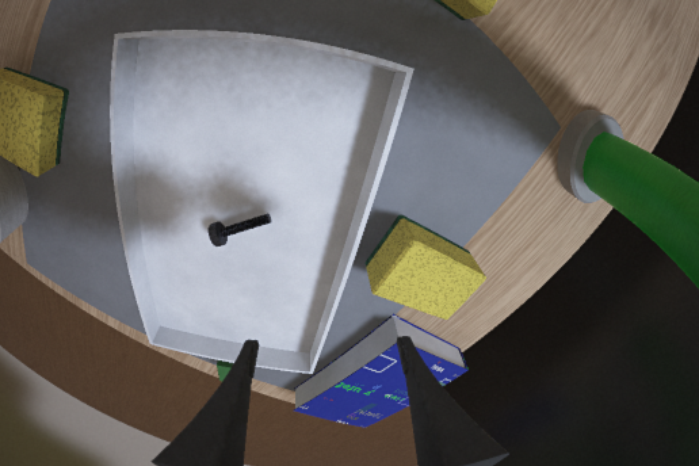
1. What's the approach distance from the fingertips to the sponge near (423, 270)? Use centimeters.
7.8 cm
2. Going 5 cm along the direction the fingers point: short of pixel (266, 179) still?
yes
3. Please report the left/right offset of the tray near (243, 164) from the gripper. Use centimeters.
left by 5.9 cm
4. Estimate how much forward motion is left before the fingertips draw even with pixel (423, 0). Use centimeters.
11.5 cm
5. What's the left-right separation from the fingertips to the bolt? Use centimeters.
left by 7.9 cm
6. The gripper must shift which way to line up with the sponge near (423, 270), left or right?
right
7. How far to go forward till I'm level with the book? Use centimeters.
8.5 cm
8. I need to know whether the roll of tape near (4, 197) is less than 80 cm from the hand's fingertips.
yes
